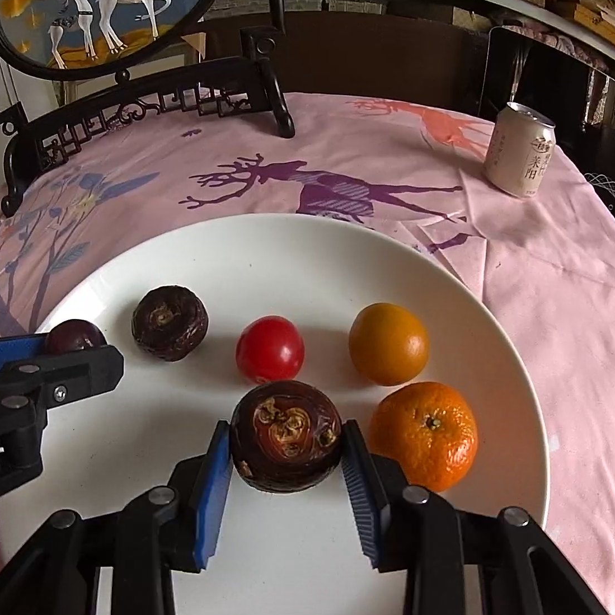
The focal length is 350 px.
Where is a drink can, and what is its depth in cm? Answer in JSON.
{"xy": [522, 143], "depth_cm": 22.1}
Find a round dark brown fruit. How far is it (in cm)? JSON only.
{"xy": [286, 426], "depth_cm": 10.9}
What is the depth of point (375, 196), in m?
0.251
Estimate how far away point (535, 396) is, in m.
0.120
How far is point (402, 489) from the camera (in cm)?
7.9
